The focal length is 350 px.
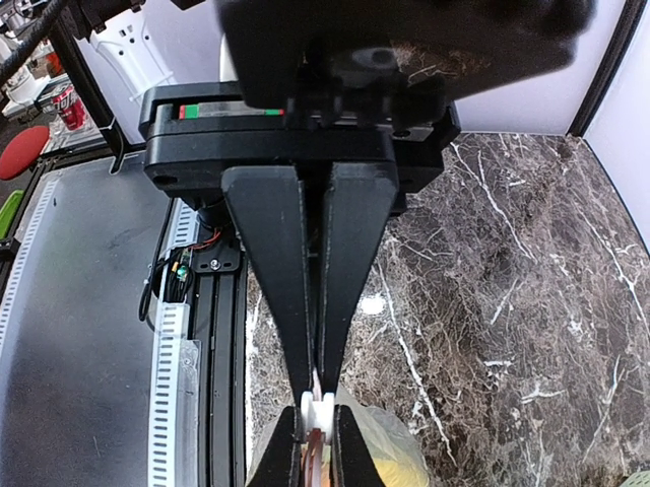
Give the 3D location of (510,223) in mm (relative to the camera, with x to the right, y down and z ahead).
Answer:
(305, -32, 487)

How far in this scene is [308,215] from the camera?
0.098m

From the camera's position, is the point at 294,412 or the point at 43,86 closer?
the point at 294,412

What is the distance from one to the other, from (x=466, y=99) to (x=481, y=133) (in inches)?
2.90

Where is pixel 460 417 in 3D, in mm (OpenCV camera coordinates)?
(172, 205, 353)

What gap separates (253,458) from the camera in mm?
344

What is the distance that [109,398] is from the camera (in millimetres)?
381

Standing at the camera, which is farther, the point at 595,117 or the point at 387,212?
the point at 595,117

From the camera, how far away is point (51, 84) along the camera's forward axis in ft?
2.697

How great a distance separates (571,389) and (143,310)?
0.594 meters

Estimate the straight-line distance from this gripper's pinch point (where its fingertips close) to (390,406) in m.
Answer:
0.320

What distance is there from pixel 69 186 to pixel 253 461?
631 millimetres

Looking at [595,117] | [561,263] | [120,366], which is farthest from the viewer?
[595,117]

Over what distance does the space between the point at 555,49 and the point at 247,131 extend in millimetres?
76

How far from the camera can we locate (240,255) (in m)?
0.481

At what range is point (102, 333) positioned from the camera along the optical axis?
0.431m

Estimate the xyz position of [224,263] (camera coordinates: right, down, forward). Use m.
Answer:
(-0.126, 0.027, 0.474)

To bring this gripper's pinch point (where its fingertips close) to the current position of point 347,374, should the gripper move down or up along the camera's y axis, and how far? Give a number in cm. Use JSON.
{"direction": "down", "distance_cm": 10.3}

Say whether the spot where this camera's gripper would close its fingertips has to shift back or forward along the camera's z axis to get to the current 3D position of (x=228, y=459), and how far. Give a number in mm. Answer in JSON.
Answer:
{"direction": "forward", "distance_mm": 249}

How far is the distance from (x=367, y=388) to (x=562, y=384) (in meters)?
0.267

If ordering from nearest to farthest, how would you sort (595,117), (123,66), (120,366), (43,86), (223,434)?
(123,66)
(223,434)
(120,366)
(595,117)
(43,86)

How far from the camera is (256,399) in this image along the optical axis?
1.252ft

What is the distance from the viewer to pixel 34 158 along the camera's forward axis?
112.5cm

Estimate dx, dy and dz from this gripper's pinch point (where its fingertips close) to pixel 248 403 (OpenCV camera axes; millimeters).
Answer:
(-80, 137, 286)

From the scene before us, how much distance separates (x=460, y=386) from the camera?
372 millimetres

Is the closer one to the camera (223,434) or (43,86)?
(223,434)
